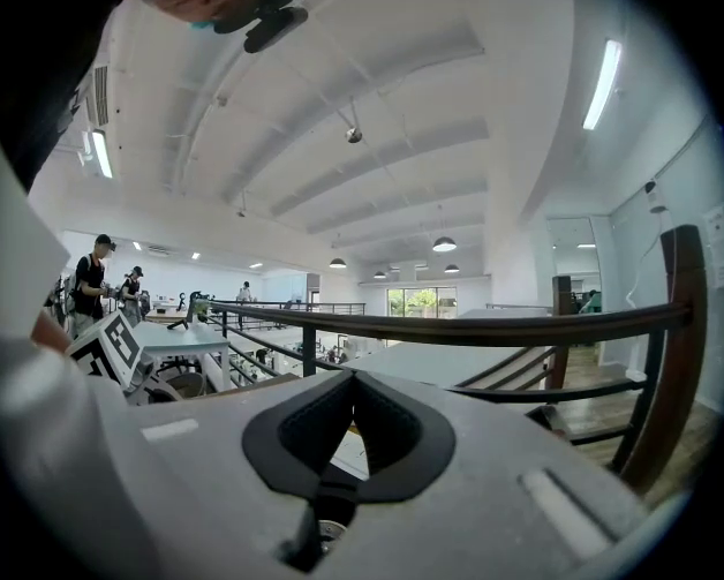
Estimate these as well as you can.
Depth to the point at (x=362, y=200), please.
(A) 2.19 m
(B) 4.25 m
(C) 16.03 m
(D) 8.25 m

B

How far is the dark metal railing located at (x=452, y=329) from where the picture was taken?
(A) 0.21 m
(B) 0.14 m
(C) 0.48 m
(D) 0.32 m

C

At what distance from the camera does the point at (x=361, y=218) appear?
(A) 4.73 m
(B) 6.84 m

A

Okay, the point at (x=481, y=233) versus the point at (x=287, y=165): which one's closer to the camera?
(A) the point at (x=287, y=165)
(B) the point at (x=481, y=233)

A

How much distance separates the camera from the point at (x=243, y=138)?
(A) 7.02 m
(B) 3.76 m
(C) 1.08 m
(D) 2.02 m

D

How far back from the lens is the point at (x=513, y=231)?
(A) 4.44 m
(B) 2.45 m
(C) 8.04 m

B

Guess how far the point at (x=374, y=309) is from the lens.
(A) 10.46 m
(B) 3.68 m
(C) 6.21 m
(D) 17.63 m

C

